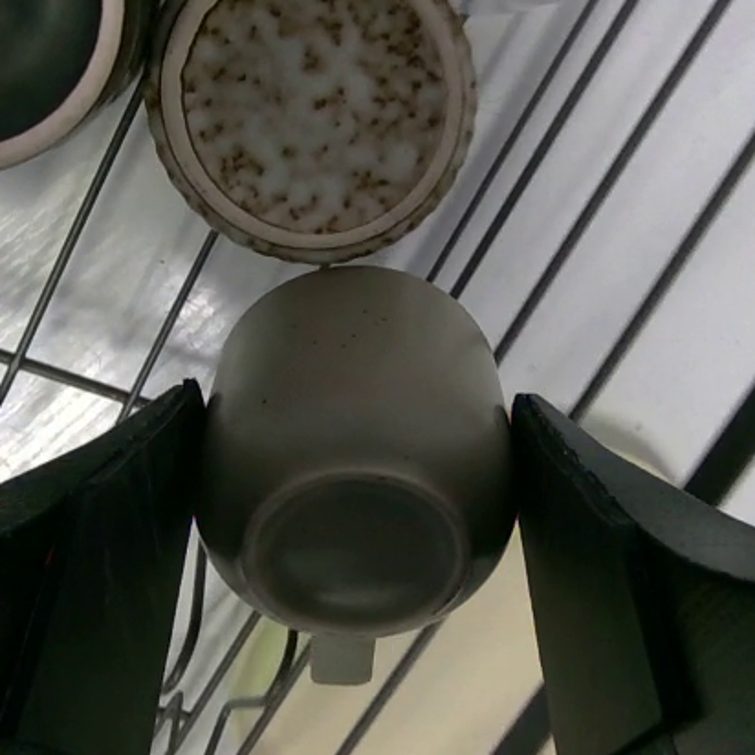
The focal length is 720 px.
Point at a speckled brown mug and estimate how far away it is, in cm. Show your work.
Position in the image: (312, 94)
Edge pixels: (154, 53), (471, 129)
Apparent size = sqrt((471 - 154)**2 + (129 - 53)**2) = 326 px
Real size ~ 6.2 cm
Depth = focal length * real size / apparent size = 720 * 6.2 / 326 = 13.7 cm
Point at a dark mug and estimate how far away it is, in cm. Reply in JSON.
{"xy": [358, 488], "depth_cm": 11.1}
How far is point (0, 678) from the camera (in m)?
0.069
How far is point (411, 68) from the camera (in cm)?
13.9
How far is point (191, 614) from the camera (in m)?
0.257
